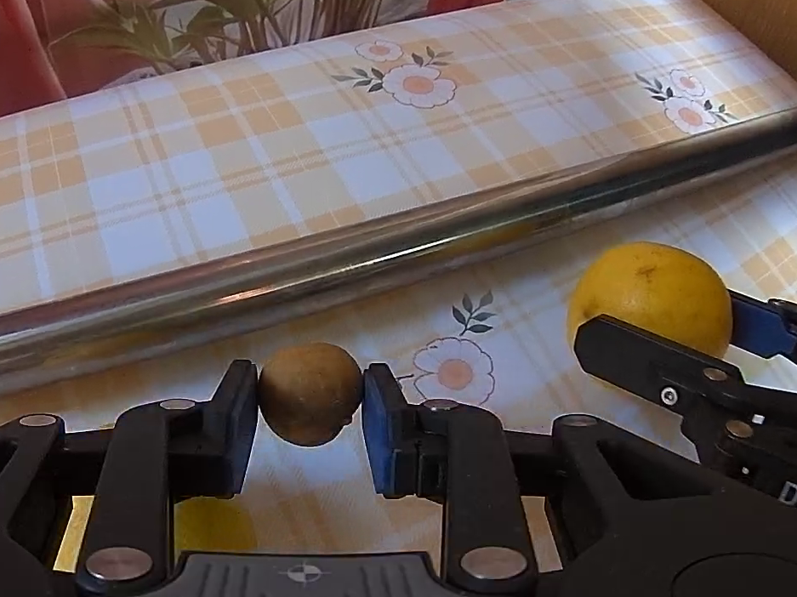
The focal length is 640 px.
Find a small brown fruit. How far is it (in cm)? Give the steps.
Pixel: (311, 393)
Edge pixels: (303, 345), (320, 445)
Size in pixels = sqrt((320 - 303)^2 + (445 - 345)^2) = 101 px
Real size: about 2.3 cm
Depth = focal length * real size / size in pixels = 640 * 2.3 / 101 = 14.6 cm
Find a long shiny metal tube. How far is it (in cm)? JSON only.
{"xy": [276, 298], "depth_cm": 21.5}
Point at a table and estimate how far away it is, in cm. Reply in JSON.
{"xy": [148, 178], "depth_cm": 27.9}
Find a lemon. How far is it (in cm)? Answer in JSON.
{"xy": [650, 298], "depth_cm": 18.2}
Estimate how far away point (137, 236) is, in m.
0.257
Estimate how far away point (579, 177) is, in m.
0.255
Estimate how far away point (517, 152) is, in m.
0.303
